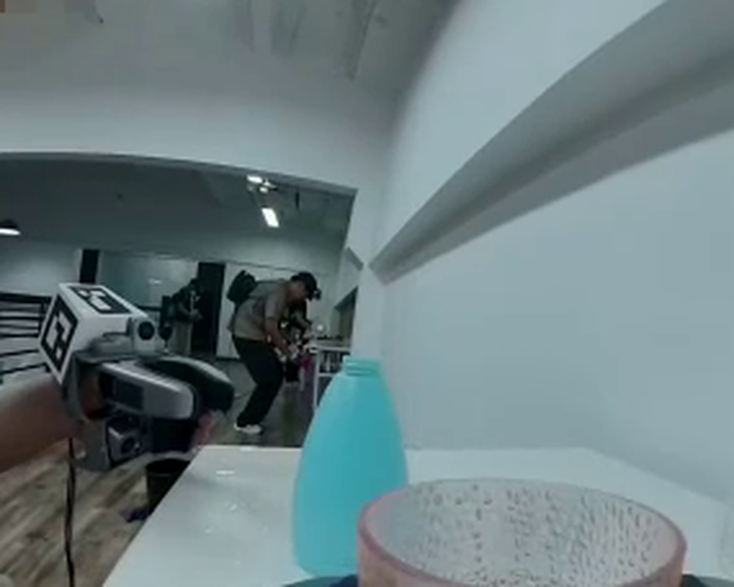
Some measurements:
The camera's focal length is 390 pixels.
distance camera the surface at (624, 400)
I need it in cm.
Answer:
It's about 54.2 cm away.
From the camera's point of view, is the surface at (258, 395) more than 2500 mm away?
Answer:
yep
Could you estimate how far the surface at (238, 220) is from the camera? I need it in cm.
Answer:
Around 505.8 cm.
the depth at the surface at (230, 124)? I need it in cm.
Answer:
The depth is 314.0 cm.
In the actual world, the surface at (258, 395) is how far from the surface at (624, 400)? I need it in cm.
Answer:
Somewhere around 321.6 cm.
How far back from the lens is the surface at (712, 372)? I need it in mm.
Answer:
The camera is 378 mm from the surface at (712, 372).
